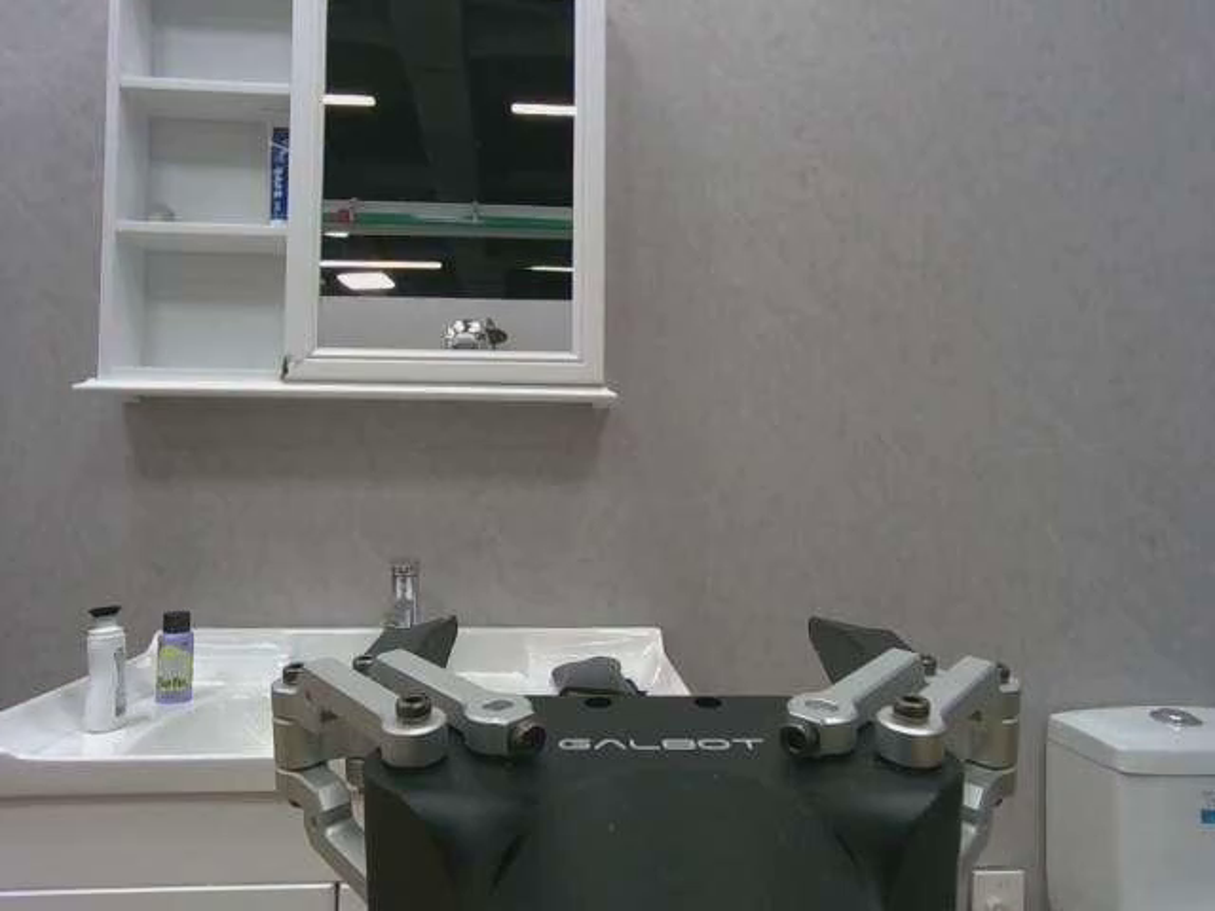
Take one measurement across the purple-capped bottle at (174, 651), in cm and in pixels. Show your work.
Physical span ≈ 12.2 cm
Edge pixels: (174, 612), (174, 703)
Span in the image = 703 − 612 = 91 px
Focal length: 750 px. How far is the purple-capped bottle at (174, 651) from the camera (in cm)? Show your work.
Distance from the camera = focal length × physical span / span in the image = 750 × 12.2 / 91 = 100.5 cm
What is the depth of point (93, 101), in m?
1.173
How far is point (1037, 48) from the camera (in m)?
1.263
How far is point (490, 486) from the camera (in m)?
1.200
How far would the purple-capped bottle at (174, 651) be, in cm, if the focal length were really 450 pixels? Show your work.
Distance from the camera = focal length × physical span / span in the image = 450 × 12.2 / 91 = 60.3 cm
